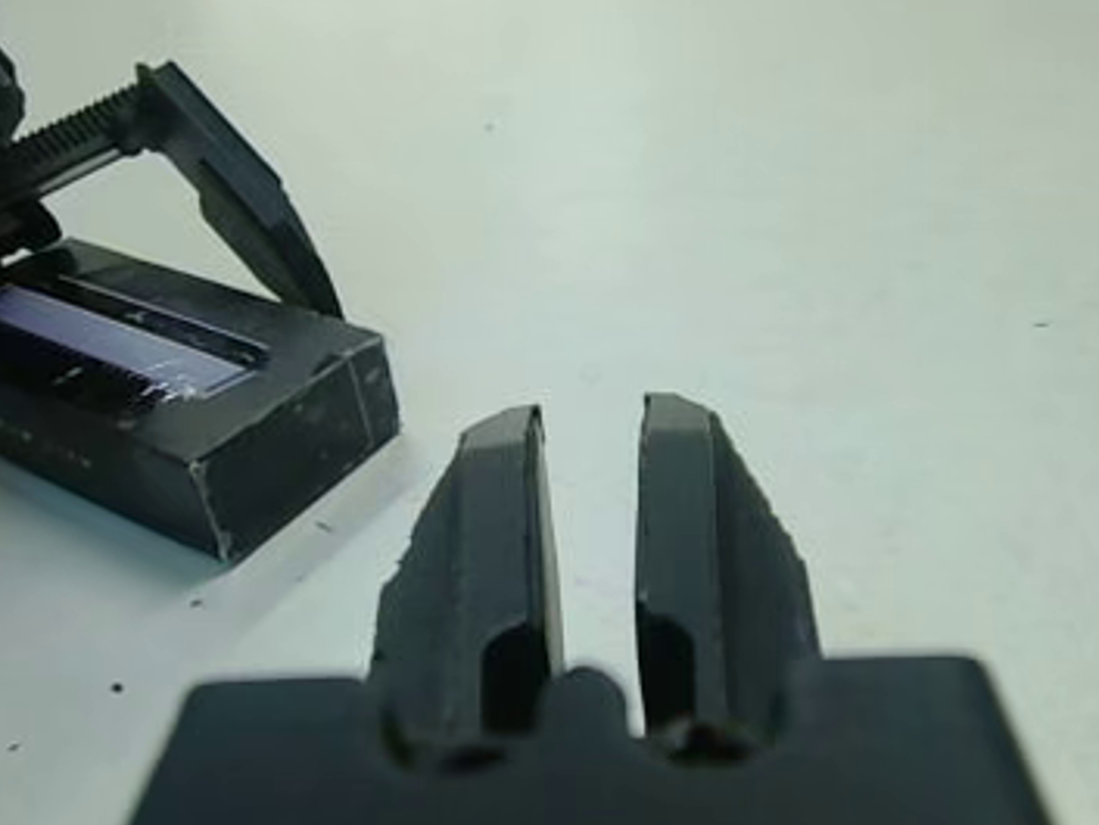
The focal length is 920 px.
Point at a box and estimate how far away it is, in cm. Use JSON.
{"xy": [191, 403], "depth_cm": 19.0}
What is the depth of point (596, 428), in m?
0.22
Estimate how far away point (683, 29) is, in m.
0.49
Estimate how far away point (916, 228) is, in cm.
29.7
